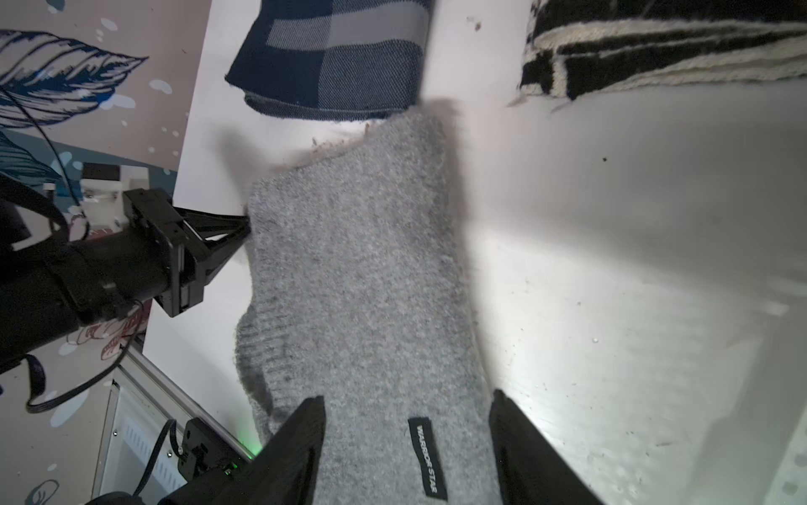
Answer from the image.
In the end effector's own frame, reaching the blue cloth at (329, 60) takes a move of 0.077 m to the left, 0.120 m up and 0.268 m forward.
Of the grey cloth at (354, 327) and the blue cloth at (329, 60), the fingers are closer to the grey cloth.
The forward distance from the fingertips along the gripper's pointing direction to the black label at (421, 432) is 0.074 m.
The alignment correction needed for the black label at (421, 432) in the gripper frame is 0.013 m to the right and 0.126 m down.
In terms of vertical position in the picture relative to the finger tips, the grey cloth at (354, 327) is further up.
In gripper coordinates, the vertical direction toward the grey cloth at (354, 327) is down.
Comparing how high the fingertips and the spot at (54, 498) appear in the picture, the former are higher.
